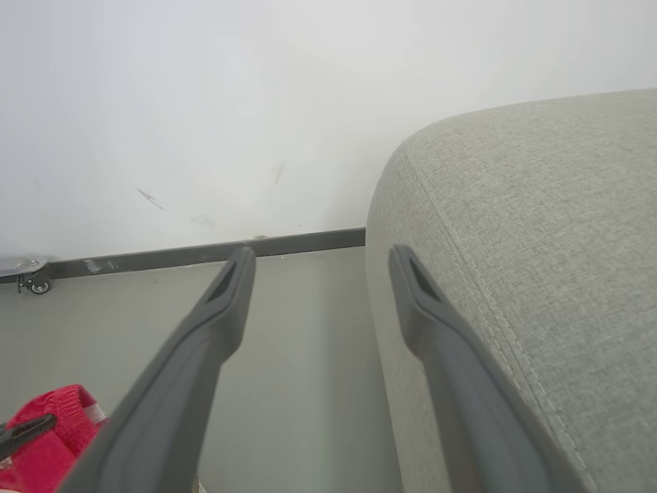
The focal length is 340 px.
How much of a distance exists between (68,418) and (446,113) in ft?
2.146

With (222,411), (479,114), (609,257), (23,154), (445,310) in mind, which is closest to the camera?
(445,310)

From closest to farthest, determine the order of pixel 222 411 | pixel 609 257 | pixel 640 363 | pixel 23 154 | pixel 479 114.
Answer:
1. pixel 640 363
2. pixel 609 257
3. pixel 479 114
4. pixel 222 411
5. pixel 23 154

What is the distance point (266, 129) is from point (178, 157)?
0.174 metres

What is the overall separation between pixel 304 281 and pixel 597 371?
590 millimetres

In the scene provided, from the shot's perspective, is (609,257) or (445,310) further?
(609,257)

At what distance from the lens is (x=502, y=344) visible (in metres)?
0.162

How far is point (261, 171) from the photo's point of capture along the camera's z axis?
2.130 ft

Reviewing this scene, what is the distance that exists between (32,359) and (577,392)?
0.811 meters

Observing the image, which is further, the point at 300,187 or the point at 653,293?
the point at 300,187

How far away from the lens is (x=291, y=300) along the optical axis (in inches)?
26.09

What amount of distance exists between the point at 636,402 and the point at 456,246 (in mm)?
115

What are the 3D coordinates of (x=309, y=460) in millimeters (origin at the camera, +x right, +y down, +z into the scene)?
(-25, 287, 431)

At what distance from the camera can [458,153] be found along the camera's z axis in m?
0.279

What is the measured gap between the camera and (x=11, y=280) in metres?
0.738

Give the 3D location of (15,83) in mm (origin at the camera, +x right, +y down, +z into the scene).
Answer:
(-515, -270, 523)

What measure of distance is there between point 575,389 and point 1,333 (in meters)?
0.935

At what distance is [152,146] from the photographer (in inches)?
23.88

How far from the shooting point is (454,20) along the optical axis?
515 millimetres

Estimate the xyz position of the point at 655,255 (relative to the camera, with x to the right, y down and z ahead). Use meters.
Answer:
(0.145, 0.004, 0.154)

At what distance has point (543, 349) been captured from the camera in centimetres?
14.9

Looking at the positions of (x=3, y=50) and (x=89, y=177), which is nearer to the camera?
(x=3, y=50)

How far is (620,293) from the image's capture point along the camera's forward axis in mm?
148
